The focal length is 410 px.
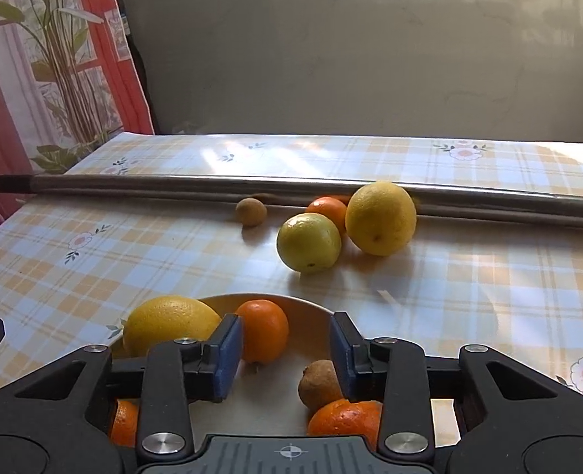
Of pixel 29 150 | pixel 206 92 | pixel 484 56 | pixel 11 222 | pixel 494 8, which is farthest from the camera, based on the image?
pixel 206 92

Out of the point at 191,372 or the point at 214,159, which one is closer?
the point at 191,372

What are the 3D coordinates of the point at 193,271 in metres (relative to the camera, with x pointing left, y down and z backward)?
(0.085, 0.030, -0.350)

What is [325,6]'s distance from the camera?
1.282 m

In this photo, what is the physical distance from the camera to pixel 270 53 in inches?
57.53

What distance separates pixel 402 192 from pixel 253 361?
16.7cm

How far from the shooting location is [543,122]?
1.234 meters

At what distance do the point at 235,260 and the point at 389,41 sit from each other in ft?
4.011

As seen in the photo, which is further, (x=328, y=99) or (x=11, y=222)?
(x=328, y=99)

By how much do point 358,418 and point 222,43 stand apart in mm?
1593

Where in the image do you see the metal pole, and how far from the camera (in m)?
[452,199], 0.334 m

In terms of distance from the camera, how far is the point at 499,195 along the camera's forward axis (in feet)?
1.047

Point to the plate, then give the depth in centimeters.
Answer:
(305, 309), 25.8 centimeters

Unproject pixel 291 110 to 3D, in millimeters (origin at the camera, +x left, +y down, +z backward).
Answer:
(-2, -496, -1575)

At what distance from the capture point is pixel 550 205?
302mm

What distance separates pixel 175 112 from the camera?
1.759 meters

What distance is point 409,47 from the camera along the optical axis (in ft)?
4.179

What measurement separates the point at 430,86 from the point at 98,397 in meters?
1.472

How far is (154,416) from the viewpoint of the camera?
2.60 inches
